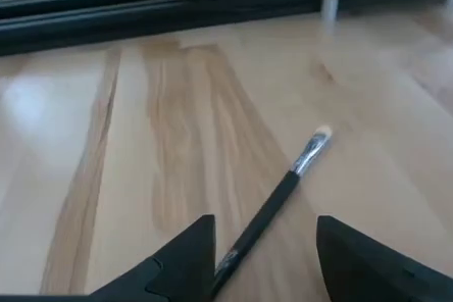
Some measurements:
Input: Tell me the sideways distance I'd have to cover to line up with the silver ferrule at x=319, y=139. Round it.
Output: Maybe 3 centimetres right.
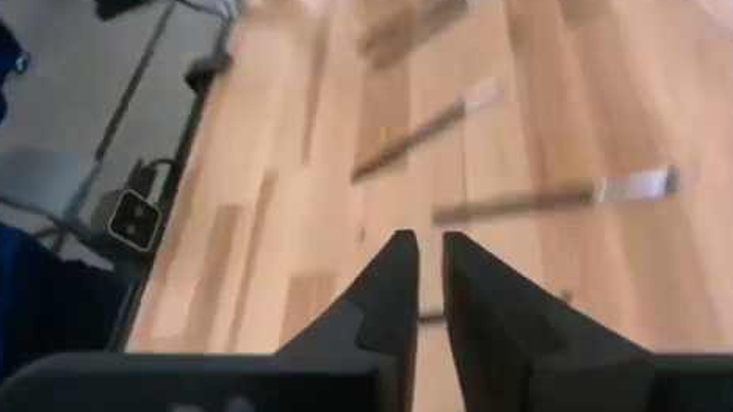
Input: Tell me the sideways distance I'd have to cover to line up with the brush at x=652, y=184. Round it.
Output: Maybe 15 centimetres right.
